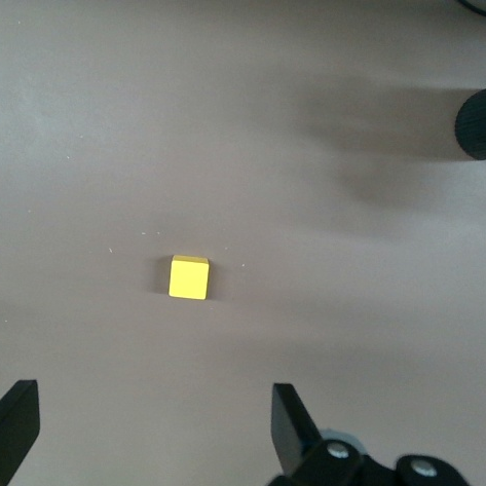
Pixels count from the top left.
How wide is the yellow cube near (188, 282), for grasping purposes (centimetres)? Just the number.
5.0
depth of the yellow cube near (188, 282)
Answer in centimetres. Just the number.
53.7
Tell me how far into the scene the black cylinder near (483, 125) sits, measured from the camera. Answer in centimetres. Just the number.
48.1
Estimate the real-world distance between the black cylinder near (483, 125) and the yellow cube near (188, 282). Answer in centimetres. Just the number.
41.3
